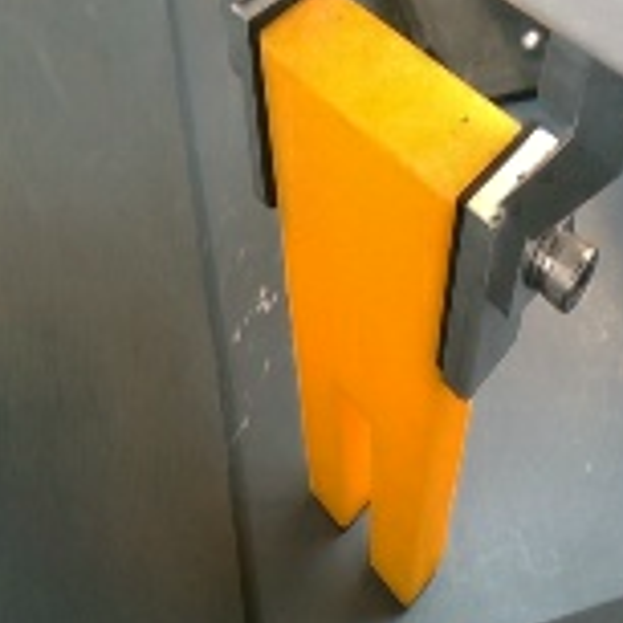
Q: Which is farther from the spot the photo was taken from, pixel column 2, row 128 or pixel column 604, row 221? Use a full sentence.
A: Between pixel column 2, row 128 and pixel column 604, row 221, the one lying at greater depth is pixel column 604, row 221.
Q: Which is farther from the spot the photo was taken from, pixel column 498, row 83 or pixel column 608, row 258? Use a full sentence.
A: Between pixel column 498, row 83 and pixel column 608, row 258, the one lying at greater depth is pixel column 498, row 83.
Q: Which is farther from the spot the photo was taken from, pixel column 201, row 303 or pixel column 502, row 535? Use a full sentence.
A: Between pixel column 201, row 303 and pixel column 502, row 535, the one lying at greater depth is pixel column 201, row 303.
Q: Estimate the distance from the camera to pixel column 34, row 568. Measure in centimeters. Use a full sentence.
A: From the viewpoint of this photo, pixel column 34, row 568 is 17.7 centimeters away.
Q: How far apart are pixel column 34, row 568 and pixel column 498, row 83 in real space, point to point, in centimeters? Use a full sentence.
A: In the real scene, pixel column 34, row 568 and pixel column 498, row 83 are separated by 28.8 centimeters, point to point.
